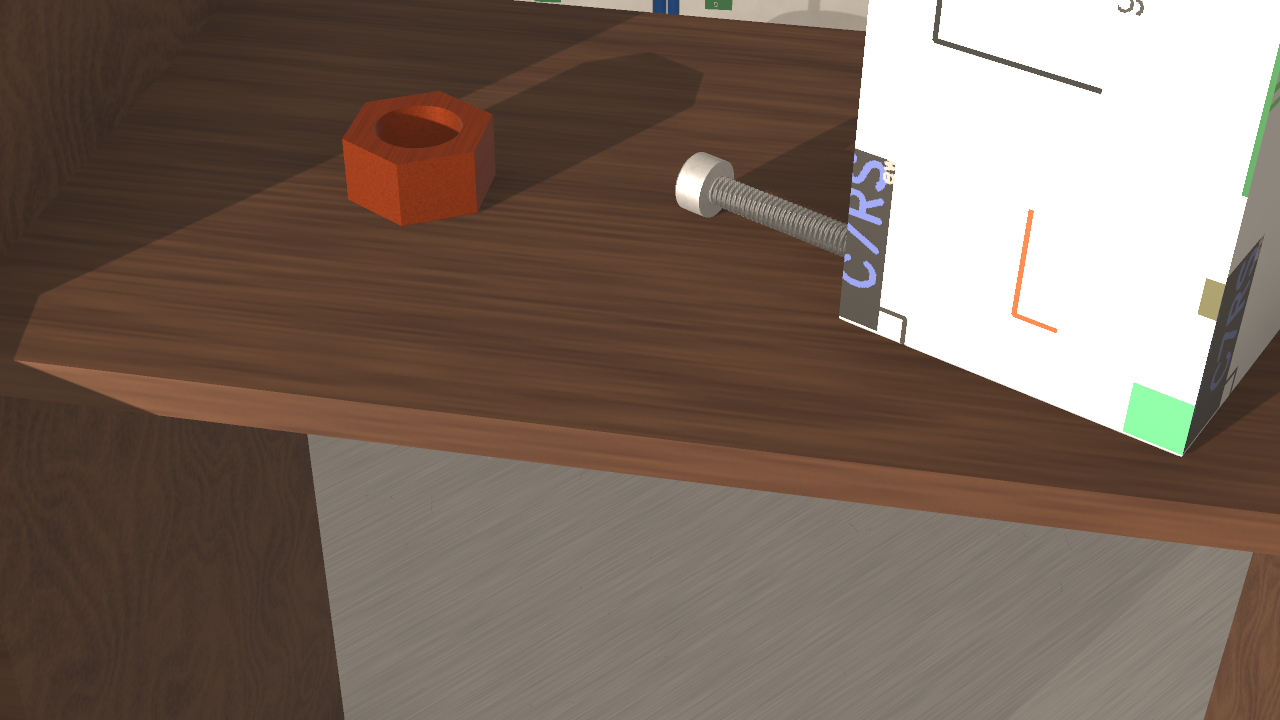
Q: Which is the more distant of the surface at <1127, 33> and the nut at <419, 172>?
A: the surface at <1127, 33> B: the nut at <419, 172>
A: B
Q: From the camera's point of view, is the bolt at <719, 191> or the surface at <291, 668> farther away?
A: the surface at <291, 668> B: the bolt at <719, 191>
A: A
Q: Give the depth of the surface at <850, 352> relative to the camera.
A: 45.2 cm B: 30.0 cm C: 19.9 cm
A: B
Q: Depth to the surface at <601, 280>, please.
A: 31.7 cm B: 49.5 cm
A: A
